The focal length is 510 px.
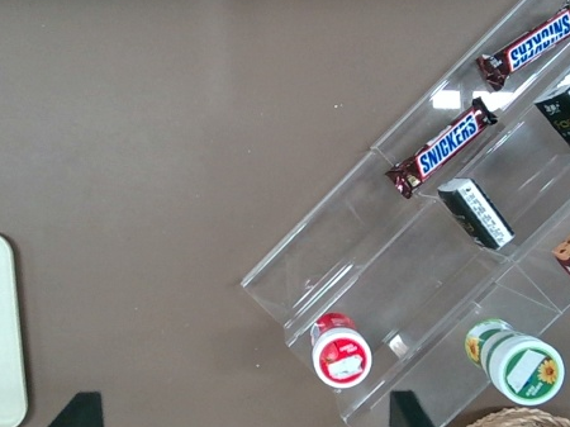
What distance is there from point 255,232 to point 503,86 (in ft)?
1.11

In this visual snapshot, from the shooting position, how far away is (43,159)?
2.007 feet

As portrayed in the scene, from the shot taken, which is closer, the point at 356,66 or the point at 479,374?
the point at 479,374

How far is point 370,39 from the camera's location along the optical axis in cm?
61.4

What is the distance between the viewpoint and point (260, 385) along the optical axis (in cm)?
63.0

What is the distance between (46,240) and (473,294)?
1.617ft

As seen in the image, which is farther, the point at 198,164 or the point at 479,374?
the point at 198,164

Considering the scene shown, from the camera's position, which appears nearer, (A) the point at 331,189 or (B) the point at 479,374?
(B) the point at 479,374

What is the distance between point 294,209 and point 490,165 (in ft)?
0.80

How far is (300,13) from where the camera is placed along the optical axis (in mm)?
608

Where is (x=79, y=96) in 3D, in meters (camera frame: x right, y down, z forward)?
(-0.248, -0.140, 0.608)

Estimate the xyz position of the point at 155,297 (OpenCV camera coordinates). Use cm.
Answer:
(-16.2, 10.5, 62.4)

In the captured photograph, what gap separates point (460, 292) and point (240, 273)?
27.2 cm

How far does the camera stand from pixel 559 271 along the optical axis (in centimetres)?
50.7

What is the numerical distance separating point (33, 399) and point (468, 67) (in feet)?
2.21

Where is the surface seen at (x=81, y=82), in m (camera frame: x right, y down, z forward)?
(-0.244, -0.157, 0.608)

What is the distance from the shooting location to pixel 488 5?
61.6 centimetres

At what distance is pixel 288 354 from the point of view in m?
0.63

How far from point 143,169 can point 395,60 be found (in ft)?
1.10

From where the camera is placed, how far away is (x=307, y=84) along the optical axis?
614 mm

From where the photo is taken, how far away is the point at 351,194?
619 millimetres
